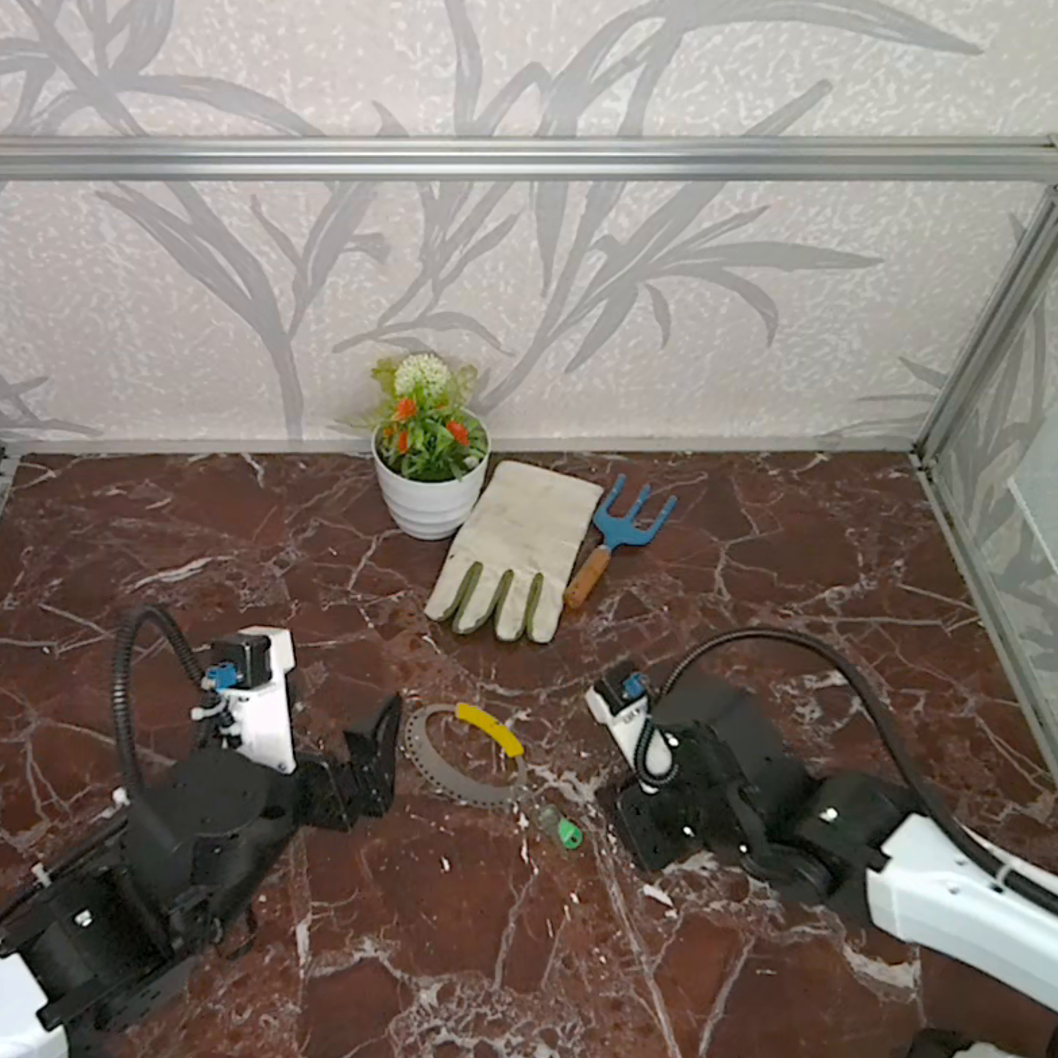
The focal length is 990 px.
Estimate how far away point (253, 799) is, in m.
0.55
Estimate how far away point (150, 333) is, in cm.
115.5
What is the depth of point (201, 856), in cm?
53.8
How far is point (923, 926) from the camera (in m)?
0.55
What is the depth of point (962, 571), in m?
1.16
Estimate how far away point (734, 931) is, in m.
0.87
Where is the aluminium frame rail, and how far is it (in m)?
(1001, 162), 0.979 m
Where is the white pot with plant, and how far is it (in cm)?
(432, 448), 103.4 cm
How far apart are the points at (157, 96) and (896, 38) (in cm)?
68.9
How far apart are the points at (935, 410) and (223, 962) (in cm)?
104.1
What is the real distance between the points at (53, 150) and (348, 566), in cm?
52.1
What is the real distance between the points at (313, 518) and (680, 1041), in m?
0.66
